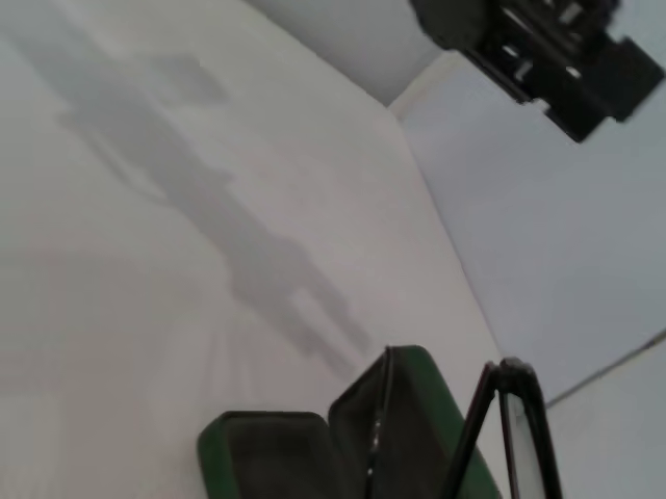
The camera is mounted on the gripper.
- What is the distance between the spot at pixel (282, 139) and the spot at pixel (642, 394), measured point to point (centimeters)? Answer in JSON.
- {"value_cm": 30.4}
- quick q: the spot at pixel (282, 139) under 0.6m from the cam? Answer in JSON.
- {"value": true}
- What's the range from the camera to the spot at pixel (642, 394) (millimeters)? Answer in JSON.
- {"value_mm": 425}
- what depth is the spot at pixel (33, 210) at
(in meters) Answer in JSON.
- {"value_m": 0.258}
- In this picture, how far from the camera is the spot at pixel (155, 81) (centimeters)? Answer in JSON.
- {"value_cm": 38.8}
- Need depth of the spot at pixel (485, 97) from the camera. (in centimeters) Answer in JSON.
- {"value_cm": 60.3}
